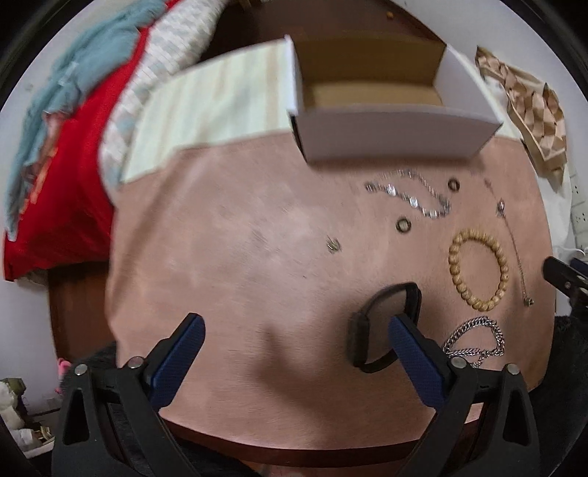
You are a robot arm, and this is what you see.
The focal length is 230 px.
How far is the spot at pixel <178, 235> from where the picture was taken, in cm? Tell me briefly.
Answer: The distance from the camera to the spot at pixel <178, 235> is 21.1 centimeters.
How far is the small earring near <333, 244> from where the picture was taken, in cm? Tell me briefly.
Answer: The distance from the camera to the small earring near <333, 244> is 18.4 centimeters.
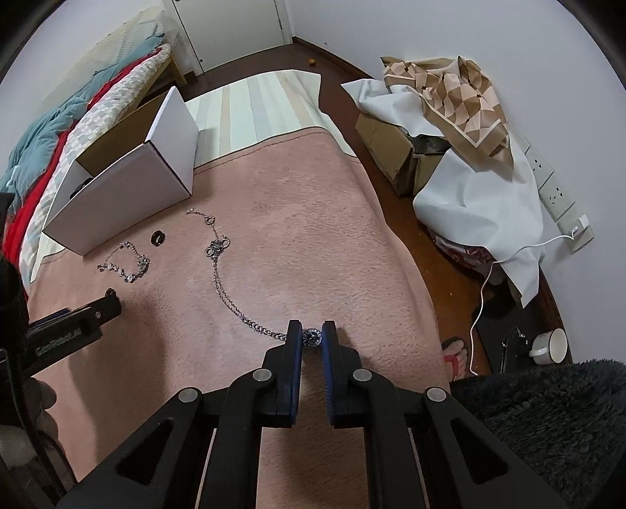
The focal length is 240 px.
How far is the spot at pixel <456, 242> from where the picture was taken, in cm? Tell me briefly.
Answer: The distance from the camera to the spot at pixel <456, 242> is 47.5 centimeters.
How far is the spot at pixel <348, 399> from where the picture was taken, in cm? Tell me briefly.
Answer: The distance from the camera to the spot at pixel <348, 399> is 6.7 centimeters.
